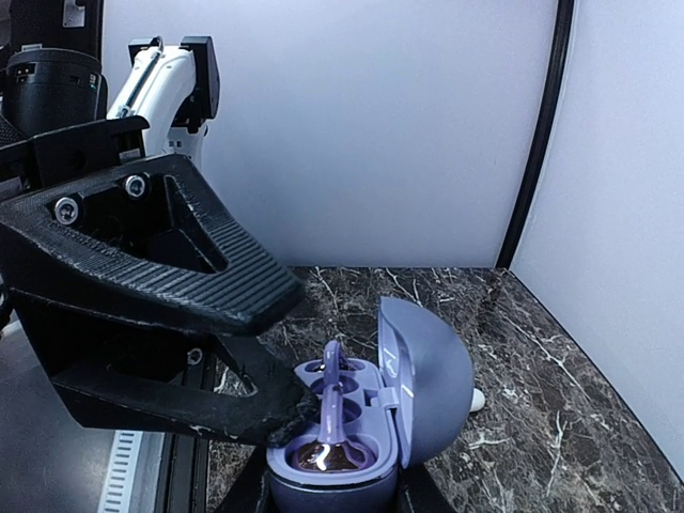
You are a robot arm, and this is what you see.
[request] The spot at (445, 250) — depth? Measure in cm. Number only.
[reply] 91.4
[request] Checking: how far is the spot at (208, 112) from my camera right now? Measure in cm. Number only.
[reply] 39.5
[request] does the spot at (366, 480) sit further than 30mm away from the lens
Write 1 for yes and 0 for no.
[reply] 1
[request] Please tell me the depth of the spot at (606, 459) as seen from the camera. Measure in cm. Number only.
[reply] 39.4
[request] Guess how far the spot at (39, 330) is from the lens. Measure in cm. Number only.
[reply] 8.0
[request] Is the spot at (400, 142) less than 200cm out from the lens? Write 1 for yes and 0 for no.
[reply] 1
